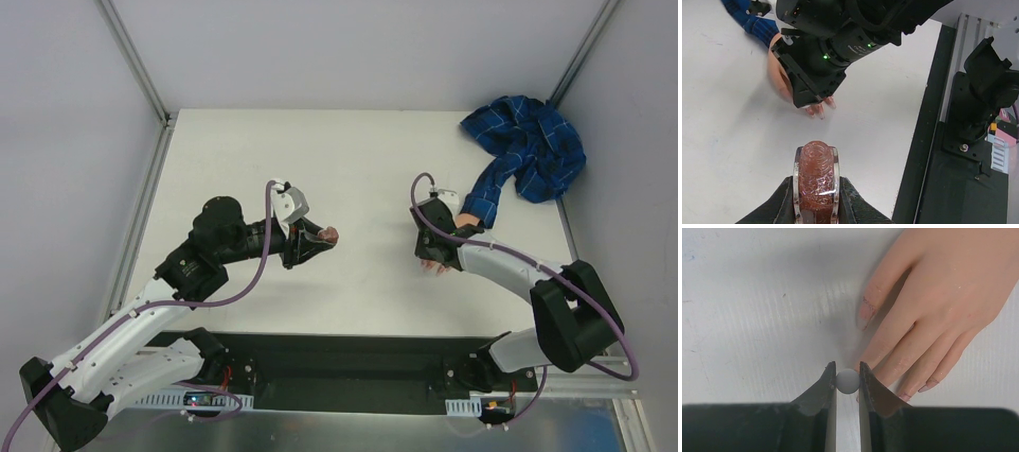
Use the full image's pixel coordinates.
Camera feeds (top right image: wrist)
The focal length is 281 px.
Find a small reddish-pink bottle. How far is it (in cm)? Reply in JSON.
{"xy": [816, 182], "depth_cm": 12.4}
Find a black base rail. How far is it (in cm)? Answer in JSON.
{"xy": [955, 161], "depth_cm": 46.4}
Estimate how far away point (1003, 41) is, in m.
0.378
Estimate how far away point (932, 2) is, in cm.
24.0
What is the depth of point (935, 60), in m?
0.586
